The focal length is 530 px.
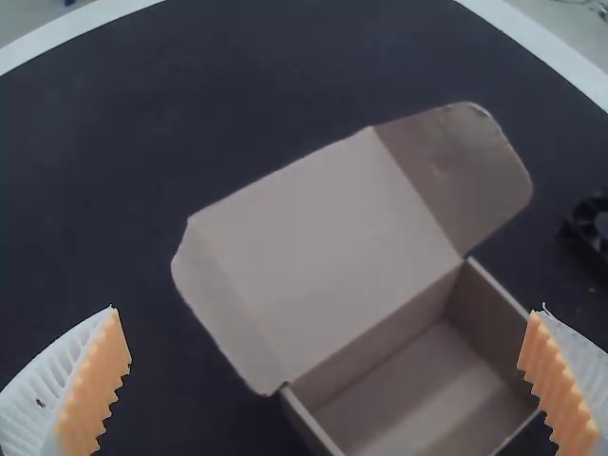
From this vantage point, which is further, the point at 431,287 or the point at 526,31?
the point at 526,31

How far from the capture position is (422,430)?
398 mm

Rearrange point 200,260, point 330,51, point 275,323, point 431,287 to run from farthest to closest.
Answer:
point 330,51
point 431,287
point 275,323
point 200,260

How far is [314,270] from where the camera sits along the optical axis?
0.35 m

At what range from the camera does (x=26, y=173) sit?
0.58 meters

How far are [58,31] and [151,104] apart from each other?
40.3cm

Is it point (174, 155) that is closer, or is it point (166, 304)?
point (166, 304)

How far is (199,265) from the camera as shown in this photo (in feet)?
0.98

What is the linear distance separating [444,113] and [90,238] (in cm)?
38.3

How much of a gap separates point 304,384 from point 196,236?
124 mm

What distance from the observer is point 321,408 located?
410 millimetres

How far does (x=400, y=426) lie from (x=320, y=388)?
8.1cm

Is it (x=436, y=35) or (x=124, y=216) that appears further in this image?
(x=436, y=35)

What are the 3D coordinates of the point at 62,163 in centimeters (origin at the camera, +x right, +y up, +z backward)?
(-34.0, 9.4, -58.5)

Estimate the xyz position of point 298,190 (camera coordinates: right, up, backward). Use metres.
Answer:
(-0.020, 0.033, -0.367)

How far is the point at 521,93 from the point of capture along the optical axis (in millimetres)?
683

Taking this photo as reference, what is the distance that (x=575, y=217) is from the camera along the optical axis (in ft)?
1.64

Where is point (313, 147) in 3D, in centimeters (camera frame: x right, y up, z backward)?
(-1.7, 10.3, -59.8)

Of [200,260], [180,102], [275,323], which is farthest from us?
[180,102]

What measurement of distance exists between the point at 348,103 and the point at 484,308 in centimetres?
35.0

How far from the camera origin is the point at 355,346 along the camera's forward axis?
1.180 feet

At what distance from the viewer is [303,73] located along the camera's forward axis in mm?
691

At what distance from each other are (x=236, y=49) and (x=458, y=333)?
1.732ft
